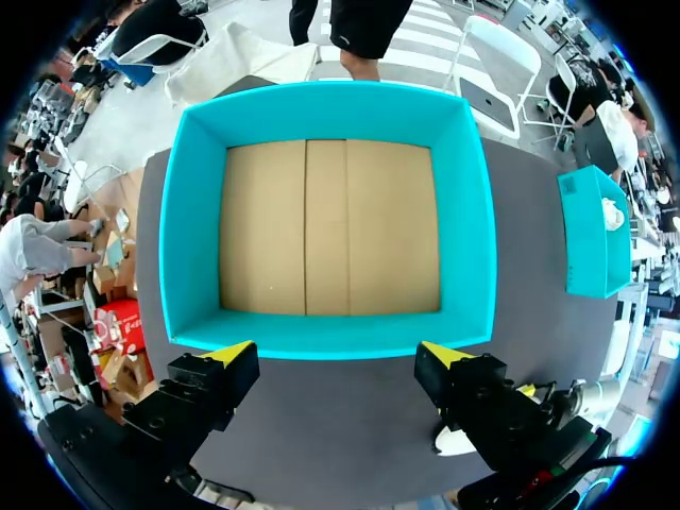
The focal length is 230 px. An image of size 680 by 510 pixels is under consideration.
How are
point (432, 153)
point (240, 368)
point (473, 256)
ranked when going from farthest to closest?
point (432, 153), point (473, 256), point (240, 368)

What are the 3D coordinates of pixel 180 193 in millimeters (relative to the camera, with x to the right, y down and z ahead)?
(-198, -83, 222)

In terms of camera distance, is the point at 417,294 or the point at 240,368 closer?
the point at 240,368

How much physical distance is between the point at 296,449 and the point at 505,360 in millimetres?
477

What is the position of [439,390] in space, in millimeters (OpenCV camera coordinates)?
(44, 56, 78)

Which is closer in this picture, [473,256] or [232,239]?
[473,256]

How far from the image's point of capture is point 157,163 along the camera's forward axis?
1.104 ft

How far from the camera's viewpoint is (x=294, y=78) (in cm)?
75.9

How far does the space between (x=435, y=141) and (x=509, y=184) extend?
0.20 m

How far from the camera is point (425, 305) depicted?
33.4 cm

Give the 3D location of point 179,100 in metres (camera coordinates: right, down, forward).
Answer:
(-0.968, -0.972, 0.839)

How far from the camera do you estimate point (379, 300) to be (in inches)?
13.11

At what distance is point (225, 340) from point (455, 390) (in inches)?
8.95

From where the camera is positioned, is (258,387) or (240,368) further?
(258,387)

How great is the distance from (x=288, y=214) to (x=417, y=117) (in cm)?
23.8

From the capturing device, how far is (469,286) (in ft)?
0.82

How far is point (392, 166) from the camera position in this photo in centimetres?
33.3

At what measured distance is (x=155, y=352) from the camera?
0.34m

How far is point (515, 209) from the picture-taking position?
13.43 inches

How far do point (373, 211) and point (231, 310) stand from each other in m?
0.27

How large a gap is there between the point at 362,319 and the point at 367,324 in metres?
0.03

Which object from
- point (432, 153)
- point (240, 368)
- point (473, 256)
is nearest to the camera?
point (240, 368)

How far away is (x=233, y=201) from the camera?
331mm
